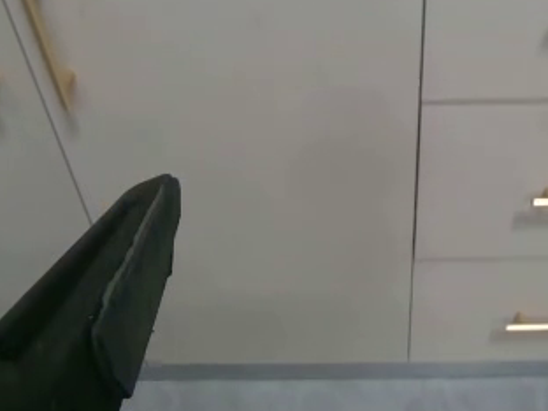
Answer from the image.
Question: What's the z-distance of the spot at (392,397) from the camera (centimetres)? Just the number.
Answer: 86.7

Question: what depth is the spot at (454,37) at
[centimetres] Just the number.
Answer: 51.4

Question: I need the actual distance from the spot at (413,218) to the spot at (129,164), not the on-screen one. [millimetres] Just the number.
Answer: 322

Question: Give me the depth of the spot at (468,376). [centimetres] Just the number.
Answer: 86.4

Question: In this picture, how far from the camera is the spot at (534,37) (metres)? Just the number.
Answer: 0.503

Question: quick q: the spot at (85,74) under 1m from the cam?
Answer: yep

